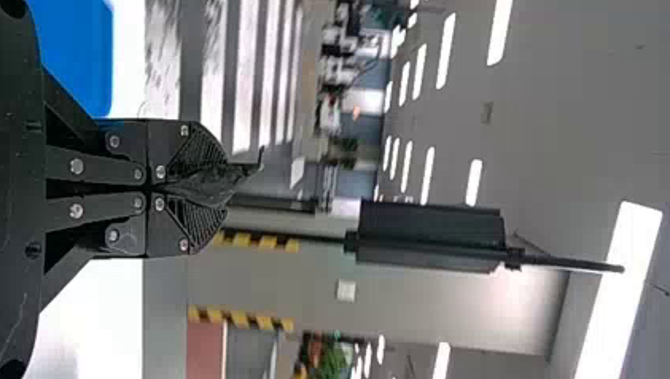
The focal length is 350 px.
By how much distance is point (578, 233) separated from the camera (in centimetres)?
229.0

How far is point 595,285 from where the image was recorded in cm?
207.3

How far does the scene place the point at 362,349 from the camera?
280.53 inches

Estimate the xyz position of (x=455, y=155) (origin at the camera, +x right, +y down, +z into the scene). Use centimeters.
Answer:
(173.5, -49.2, 493.4)

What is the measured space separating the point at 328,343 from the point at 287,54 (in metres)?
5.69

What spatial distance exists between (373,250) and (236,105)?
197.8cm

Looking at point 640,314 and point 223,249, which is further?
point 223,249

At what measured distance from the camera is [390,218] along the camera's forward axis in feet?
5.47

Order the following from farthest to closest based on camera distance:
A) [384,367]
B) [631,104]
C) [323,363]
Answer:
1. [323,363]
2. [384,367]
3. [631,104]

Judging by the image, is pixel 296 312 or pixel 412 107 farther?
pixel 412 107

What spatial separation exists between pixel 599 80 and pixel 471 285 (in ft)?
5.24

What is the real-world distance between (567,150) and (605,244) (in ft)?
2.48

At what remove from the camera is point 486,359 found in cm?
336.3

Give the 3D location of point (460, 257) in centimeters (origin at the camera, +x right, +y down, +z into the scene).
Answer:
(58.1, 31.3, 159.0)

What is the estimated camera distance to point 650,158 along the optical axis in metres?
1.81

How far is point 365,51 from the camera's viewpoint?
26.700 feet

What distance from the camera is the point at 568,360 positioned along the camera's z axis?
2241 mm

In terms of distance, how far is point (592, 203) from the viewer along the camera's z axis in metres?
2.19

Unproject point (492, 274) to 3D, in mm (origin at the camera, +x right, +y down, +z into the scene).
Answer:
(1057, 572, 2303)

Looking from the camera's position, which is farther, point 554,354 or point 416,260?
point 554,354

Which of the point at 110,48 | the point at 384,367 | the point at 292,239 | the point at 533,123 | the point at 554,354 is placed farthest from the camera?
the point at 384,367

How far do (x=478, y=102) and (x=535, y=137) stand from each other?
1.50 m

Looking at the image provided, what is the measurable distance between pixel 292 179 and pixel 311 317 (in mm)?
3783
